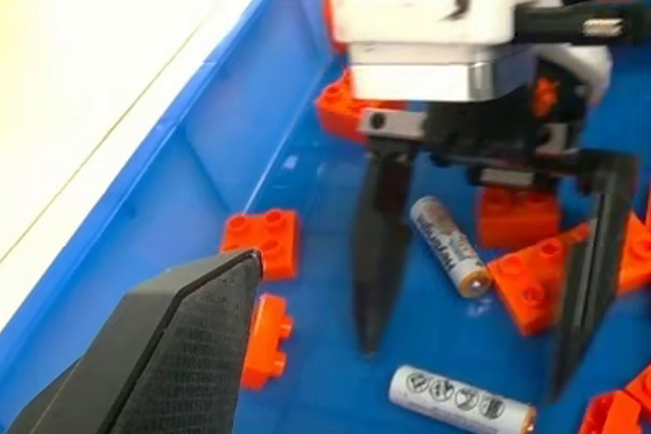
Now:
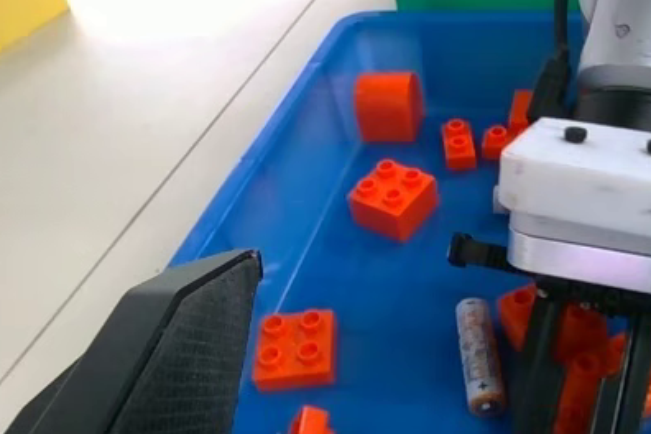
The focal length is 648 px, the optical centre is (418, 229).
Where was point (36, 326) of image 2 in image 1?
[17, 234]
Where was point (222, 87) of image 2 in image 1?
[199, 6]
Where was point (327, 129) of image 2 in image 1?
[295, 38]
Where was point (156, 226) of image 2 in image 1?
[132, 138]
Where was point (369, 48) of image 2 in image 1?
out of view
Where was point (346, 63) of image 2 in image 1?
out of view
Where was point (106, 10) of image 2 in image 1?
out of view
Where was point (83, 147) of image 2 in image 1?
[61, 67]
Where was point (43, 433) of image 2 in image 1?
on the gripper
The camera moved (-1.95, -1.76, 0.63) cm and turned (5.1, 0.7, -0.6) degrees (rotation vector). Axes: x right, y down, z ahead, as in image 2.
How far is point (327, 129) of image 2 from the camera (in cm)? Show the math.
Match in image 1: (295, 38)
Lens distortion: small
With the camera's turn undone = (295, 38) rotated by (-5.1, -0.7, 0.6) degrees = (291, 98)
Parallax in x = 291 − 327 = -36 px
Pixels from centre = 291 − 418 = -127 px
Depth = (focal length × move right − pixels from centre × move ahead) ÷ parallax = (648 × (-1.95) − (-127) × 0.63) ÷ (-36) = (-1263.6 − (-80.01)) ÷ (-36) = -1183.59 ÷ (-36) = 32.9 cm
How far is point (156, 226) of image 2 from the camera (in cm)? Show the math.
Match in image 1: (132, 138)
Lens distortion: small
With the camera's turn undone = (132, 138) rotated by (-5.1, -0.7, 0.6) degrees = (126, 193)
Parallax in y = 193 − 226 = -33 px
Pixels from centre = 193 − 229 = -36 px
Depth = (focal length × move down − pixels from centre × move ahead) ÷ parallax = (648 × (-1.76) − (-36) × 0.63) ÷ (-33) = (-1140.48 − (-22.68)) ÷ (-33) = -1117.8 ÷ (-33) = 33.9 cm
